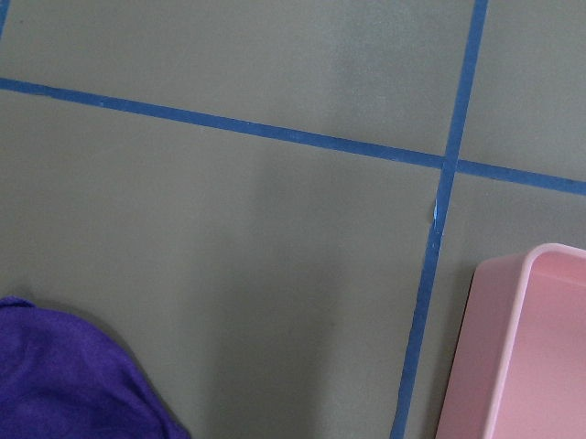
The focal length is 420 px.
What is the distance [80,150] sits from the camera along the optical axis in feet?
1.183

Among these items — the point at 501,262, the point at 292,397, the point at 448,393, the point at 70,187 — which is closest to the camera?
the point at 501,262

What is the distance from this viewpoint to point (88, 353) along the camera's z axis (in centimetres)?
33.1

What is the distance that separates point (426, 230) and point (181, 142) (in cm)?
21.0

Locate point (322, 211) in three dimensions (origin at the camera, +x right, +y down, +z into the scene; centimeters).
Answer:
(2.3, -0.5, 33.6)

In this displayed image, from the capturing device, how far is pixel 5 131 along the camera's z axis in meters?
0.369

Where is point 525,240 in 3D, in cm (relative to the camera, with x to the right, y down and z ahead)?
(17.4, 1.7, 31.9)

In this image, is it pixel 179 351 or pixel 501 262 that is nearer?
pixel 501 262

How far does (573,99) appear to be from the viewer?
1.057 ft

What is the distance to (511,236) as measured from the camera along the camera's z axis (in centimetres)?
32.0

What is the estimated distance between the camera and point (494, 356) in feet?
0.756

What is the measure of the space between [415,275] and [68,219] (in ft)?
0.949

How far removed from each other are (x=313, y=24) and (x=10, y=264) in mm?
327

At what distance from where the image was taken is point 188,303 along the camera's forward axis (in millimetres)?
343

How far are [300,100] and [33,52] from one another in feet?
0.794

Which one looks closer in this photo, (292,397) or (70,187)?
(292,397)

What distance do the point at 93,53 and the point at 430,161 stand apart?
0.299 meters

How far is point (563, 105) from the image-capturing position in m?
0.323

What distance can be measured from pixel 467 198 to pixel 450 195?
0.013 metres

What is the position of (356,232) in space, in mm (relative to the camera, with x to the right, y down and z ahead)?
(49, 11, 332)

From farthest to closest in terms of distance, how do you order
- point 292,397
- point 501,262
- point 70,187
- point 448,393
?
1. point 70,187
2. point 292,397
3. point 448,393
4. point 501,262

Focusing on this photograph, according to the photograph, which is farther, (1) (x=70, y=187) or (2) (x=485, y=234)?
(1) (x=70, y=187)

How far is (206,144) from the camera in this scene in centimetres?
35.0
